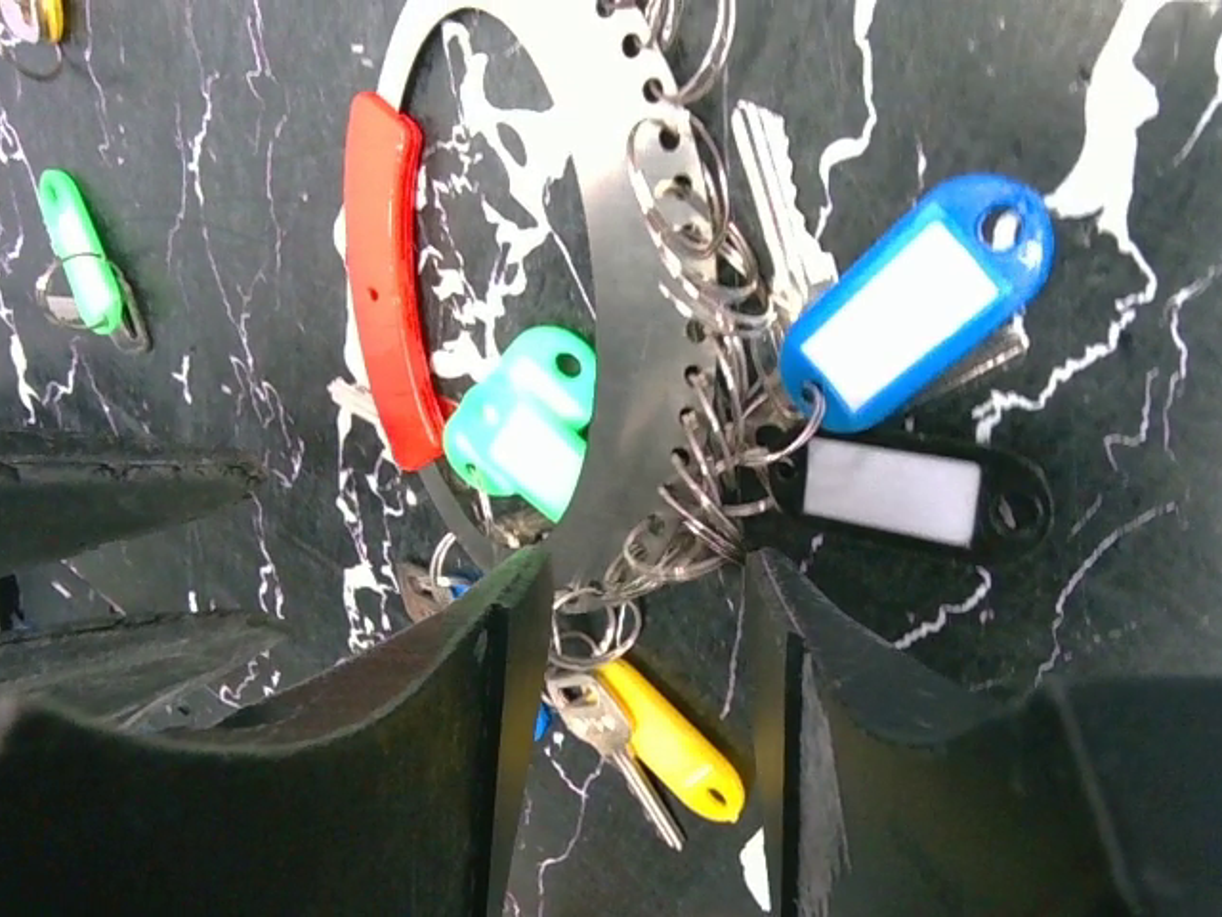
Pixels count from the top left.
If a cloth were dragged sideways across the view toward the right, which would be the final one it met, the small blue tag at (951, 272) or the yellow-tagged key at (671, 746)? the small blue tag
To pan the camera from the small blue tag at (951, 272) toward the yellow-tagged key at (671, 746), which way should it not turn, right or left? right
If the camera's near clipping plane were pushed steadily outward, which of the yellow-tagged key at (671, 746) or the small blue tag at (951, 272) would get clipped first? the small blue tag
